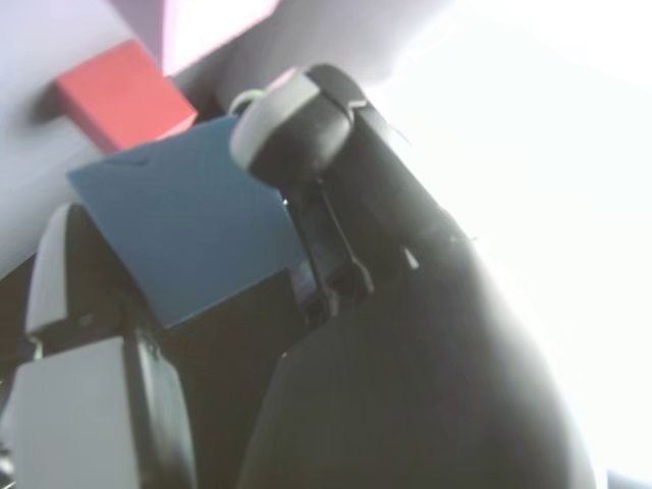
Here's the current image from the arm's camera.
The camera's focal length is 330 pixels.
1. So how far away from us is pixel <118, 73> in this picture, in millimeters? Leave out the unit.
221
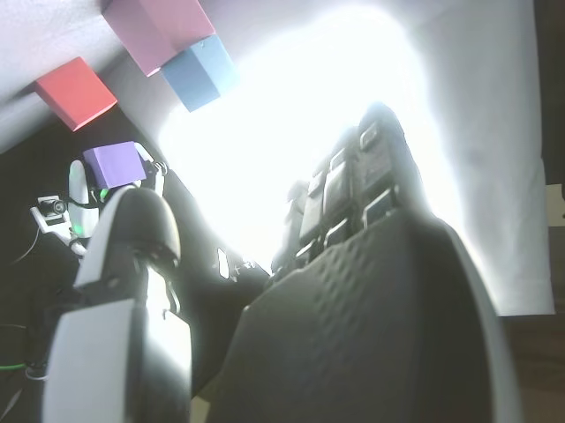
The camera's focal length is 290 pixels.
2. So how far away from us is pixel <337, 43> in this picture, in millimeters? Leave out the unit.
380
